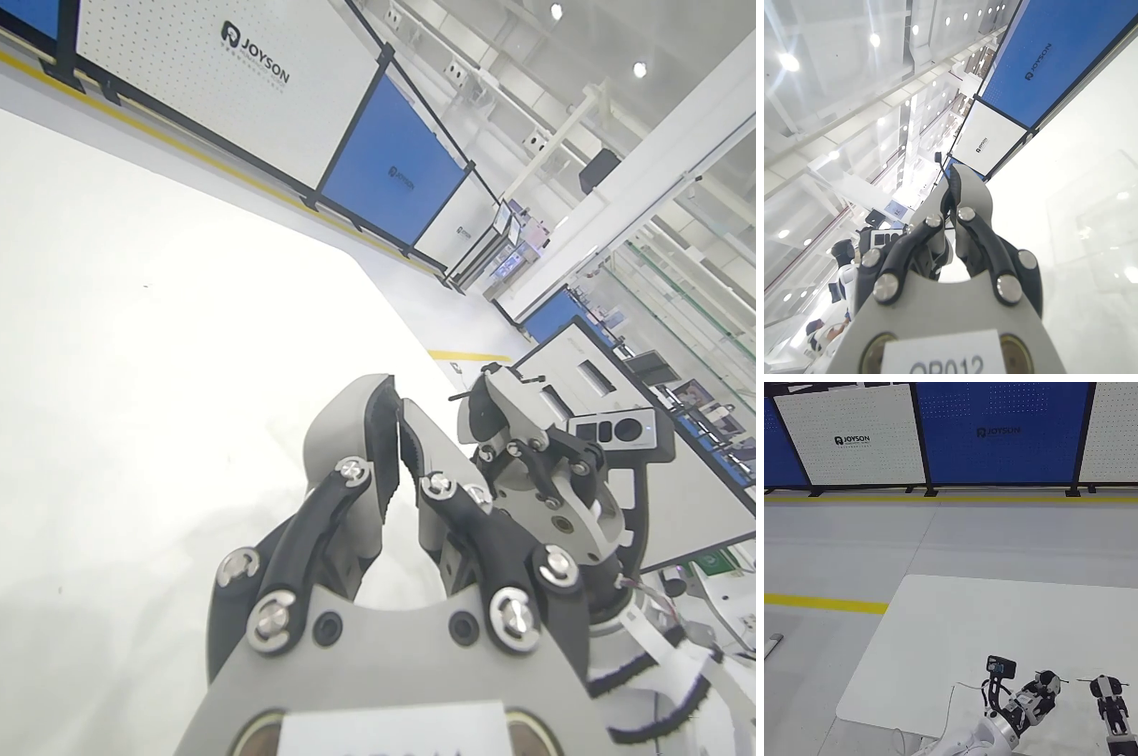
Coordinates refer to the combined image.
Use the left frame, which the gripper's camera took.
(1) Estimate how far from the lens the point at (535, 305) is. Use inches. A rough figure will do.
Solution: 147 inches
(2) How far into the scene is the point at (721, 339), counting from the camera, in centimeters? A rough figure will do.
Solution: 371 centimeters
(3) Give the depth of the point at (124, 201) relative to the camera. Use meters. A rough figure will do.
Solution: 0.34 meters
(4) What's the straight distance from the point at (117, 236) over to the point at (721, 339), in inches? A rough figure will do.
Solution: 221 inches
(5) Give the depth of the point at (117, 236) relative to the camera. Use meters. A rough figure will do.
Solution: 0.31 meters
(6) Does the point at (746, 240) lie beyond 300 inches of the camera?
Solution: no
